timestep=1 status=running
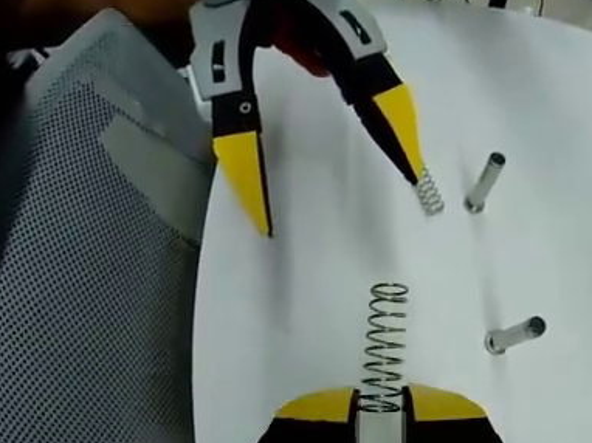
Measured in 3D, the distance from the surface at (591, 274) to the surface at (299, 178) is 25.0 cm.
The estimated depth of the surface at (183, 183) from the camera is 30.4 cm.
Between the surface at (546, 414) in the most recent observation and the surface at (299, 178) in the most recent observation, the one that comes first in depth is the surface at (546, 414) in the most recent observation.
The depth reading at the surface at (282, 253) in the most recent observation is 23.5 cm.
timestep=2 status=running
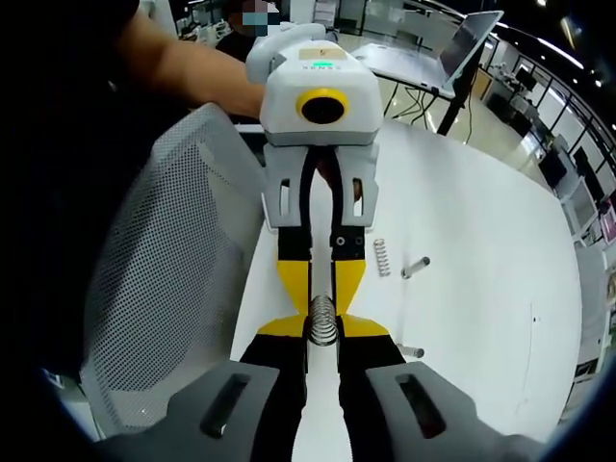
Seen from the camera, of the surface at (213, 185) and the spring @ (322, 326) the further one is the surface at (213, 185).
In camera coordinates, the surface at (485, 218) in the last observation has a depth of 31.8 cm.
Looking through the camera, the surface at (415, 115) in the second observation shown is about 75.2 cm away.
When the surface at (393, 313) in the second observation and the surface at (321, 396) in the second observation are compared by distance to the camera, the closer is the surface at (321, 396) in the second observation.
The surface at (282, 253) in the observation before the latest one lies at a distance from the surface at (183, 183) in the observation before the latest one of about 13.5 cm.
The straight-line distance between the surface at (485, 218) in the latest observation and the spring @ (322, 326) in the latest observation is 41.8 cm.
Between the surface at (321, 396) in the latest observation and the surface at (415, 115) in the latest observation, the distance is 102.3 cm.
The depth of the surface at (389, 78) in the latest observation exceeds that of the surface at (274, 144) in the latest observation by 18.7 cm.
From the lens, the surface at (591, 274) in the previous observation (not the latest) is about 17.6 cm away.
